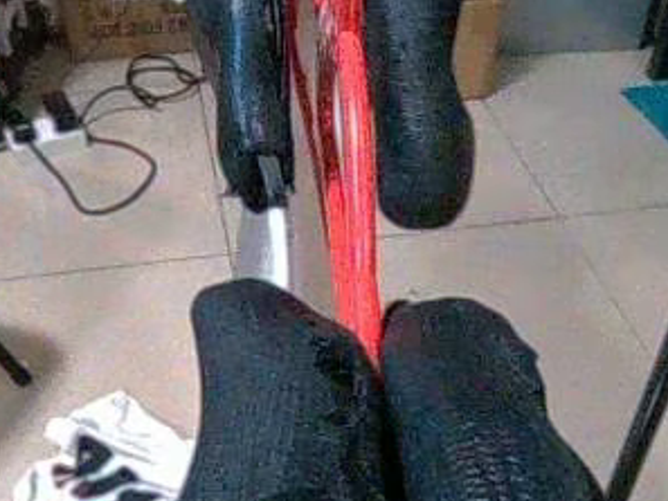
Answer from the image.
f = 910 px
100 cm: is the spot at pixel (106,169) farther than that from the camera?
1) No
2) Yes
2)
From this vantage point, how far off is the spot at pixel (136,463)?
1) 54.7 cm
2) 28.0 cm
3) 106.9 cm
3)
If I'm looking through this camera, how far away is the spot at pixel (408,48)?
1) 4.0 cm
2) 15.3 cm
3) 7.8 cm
2)
